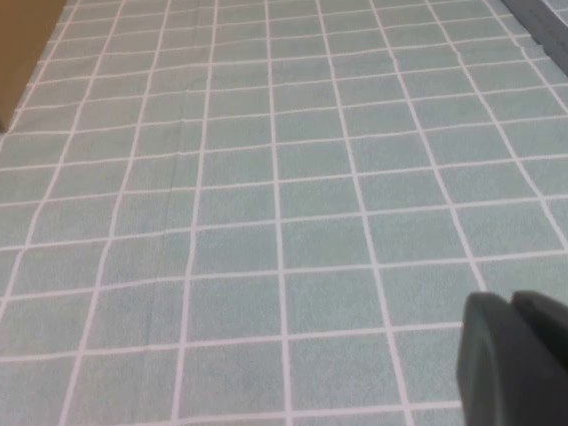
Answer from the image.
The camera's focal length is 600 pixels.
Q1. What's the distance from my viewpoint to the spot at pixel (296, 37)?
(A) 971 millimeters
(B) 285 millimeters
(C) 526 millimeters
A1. (C) 526 millimeters

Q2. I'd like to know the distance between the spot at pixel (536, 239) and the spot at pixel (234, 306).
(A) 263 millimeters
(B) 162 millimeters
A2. (B) 162 millimeters

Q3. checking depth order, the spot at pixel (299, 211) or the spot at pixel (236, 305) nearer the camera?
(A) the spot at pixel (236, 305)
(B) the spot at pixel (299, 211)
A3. (A) the spot at pixel (236, 305)

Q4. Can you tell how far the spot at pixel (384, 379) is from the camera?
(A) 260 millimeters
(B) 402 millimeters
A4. (A) 260 millimeters

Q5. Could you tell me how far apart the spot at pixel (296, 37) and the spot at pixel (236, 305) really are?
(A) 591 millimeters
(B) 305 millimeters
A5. (B) 305 millimeters

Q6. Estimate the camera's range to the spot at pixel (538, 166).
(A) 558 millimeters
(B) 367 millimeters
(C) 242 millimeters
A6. (B) 367 millimeters

